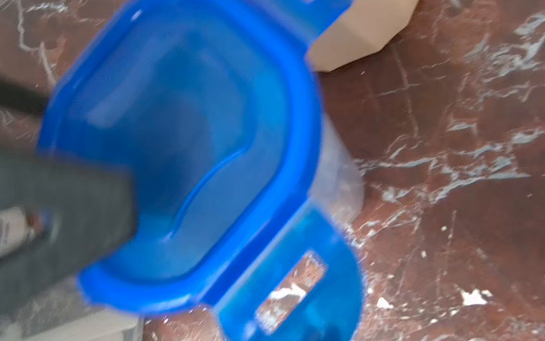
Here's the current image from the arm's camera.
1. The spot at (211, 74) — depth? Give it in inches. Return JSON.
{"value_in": 3.9}
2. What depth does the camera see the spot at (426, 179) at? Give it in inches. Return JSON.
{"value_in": 7.9}
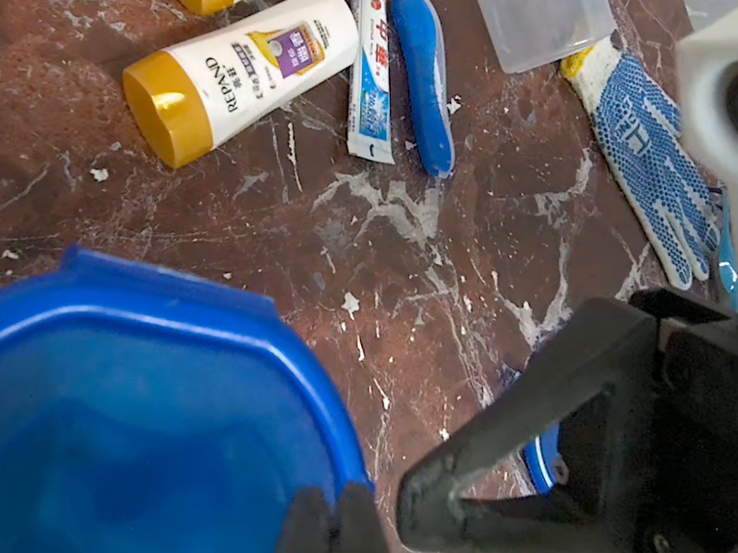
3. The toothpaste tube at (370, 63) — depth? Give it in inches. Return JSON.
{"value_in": 12.5}
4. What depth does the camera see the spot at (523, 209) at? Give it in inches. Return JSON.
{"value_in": 15.9}
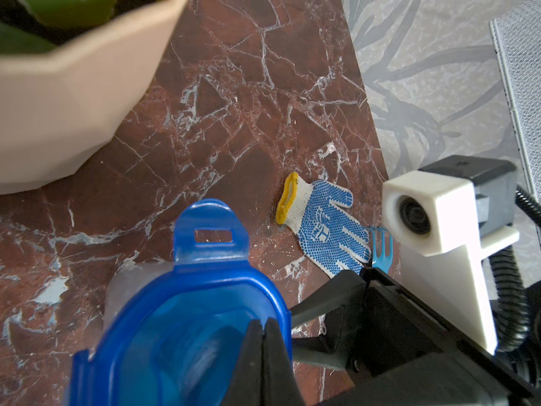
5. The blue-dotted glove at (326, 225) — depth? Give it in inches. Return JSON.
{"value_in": 14.0}
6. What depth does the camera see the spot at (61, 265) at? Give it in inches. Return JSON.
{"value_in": 6.7}
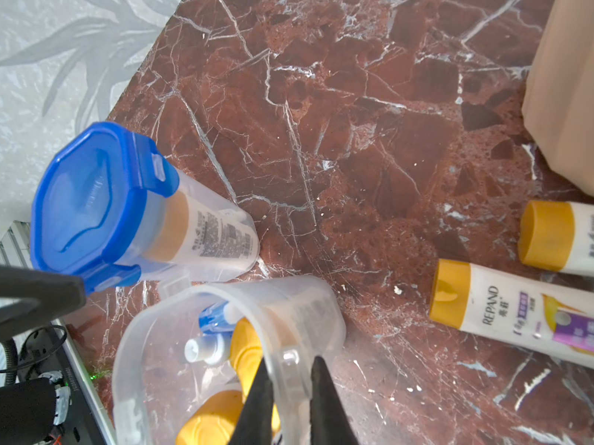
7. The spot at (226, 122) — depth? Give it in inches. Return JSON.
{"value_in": 12.1}
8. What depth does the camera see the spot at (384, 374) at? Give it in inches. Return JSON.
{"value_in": 7.6}
